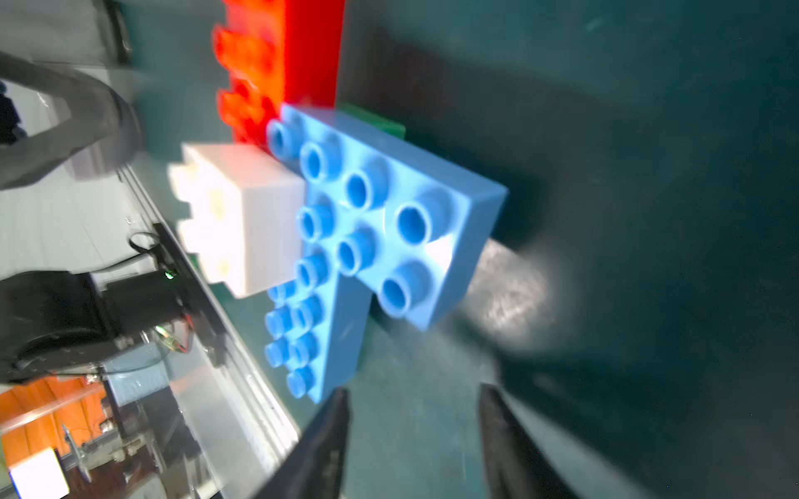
Shift needed to aim at the top blue brick, excluding any forward motion in mm?
Answer:
5 mm left and 65 mm up.
